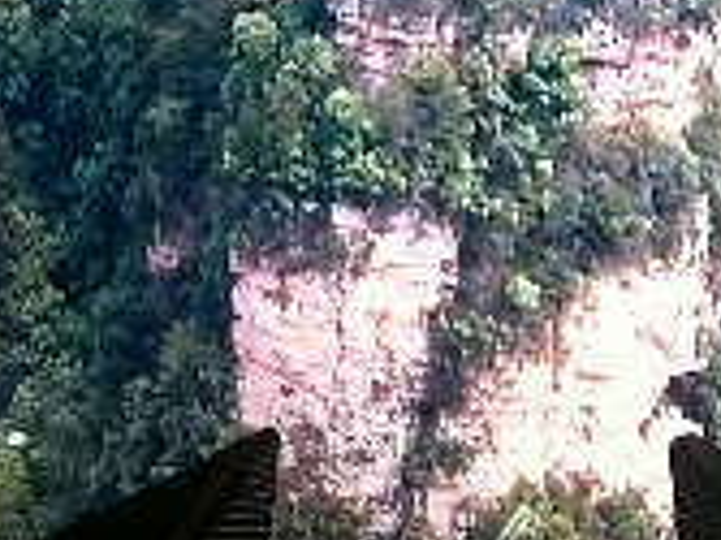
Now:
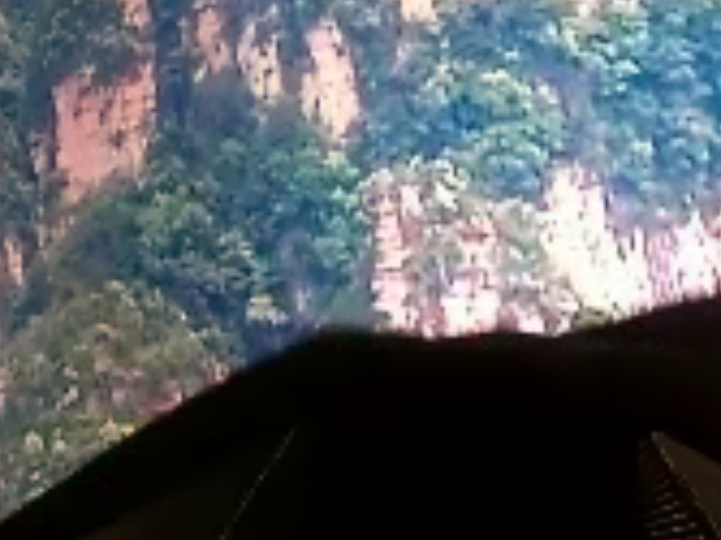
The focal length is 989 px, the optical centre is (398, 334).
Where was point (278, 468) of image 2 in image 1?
on the gripper
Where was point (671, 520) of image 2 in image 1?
on the gripper
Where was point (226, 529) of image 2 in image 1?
on the gripper
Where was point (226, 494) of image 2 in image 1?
on the gripper
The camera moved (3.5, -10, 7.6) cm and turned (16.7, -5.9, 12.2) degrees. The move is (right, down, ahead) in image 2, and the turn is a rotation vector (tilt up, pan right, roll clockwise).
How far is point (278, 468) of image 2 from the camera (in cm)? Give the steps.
In image 1: it moves with the camera, so can't triangulate
Estimated depth ~ 15.6 cm
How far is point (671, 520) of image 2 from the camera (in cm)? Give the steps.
In image 1: it moves with the camera, so can't triangulate
Estimated depth ~ 14.7 cm
